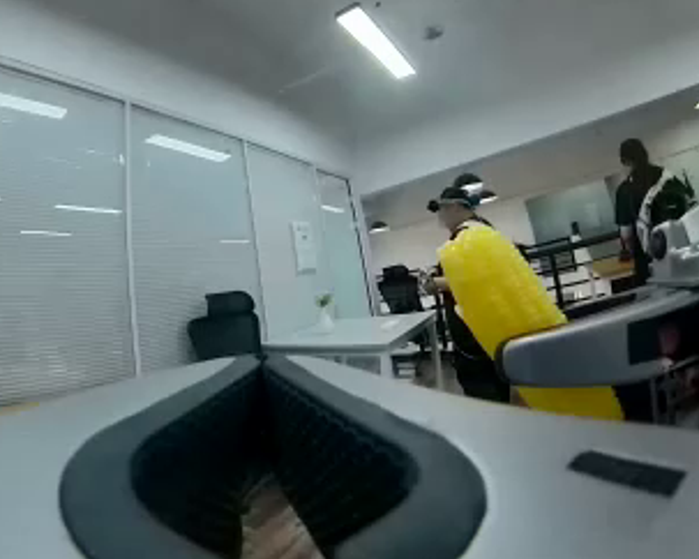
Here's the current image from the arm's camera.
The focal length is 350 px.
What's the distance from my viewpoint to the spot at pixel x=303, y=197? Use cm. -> 322.3 cm from the camera.
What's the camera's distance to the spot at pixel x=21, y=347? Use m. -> That's 1.115 m.
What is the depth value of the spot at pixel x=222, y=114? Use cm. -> I'd say 235.7 cm.
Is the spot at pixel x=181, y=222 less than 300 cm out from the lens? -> yes
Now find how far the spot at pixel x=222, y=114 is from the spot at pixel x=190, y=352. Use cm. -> Straight line: 178.1 cm.
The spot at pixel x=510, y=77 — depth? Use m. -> Looks like 3.507 m.
